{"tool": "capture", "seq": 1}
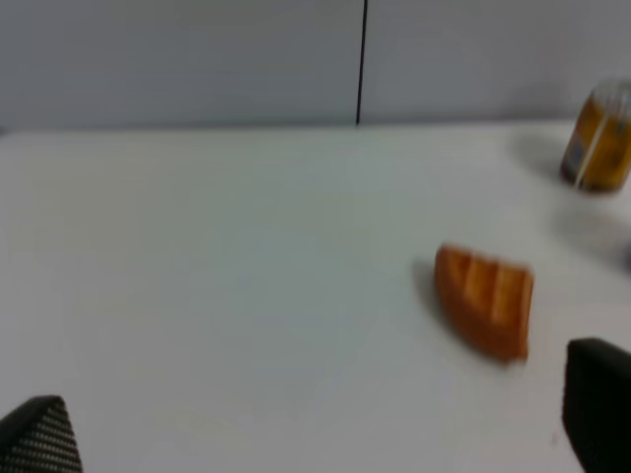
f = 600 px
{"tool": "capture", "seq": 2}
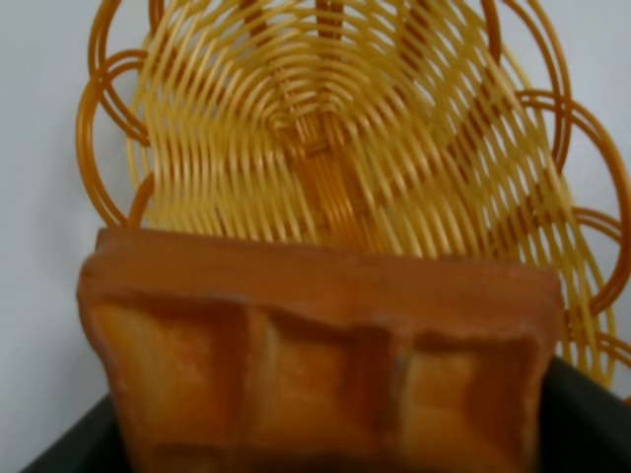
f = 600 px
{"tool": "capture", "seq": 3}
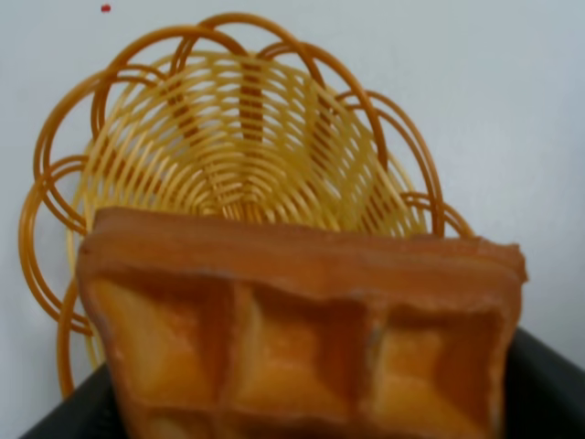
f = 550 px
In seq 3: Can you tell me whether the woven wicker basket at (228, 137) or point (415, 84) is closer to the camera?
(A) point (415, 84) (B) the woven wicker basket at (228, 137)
(B)

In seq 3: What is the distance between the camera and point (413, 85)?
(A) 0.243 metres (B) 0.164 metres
(A)

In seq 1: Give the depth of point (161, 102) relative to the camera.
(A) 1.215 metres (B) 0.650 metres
(B)

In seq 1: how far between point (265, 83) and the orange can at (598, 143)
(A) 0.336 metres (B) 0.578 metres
(A)

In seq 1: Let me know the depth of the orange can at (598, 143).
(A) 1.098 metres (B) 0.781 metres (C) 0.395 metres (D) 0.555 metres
(D)

